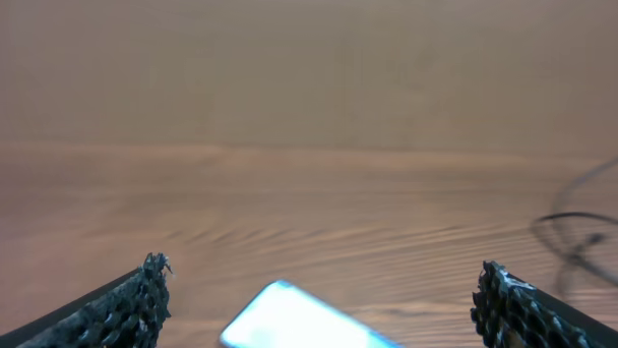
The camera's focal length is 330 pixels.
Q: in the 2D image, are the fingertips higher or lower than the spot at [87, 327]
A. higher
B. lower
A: A
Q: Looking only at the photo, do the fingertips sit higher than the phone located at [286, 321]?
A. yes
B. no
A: A
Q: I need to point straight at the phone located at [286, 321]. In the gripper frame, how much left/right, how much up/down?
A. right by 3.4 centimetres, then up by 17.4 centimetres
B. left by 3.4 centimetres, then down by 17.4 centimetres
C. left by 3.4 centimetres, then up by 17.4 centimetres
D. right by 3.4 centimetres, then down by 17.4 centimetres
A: B
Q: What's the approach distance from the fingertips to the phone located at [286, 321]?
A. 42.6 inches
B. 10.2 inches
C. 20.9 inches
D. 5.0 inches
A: D
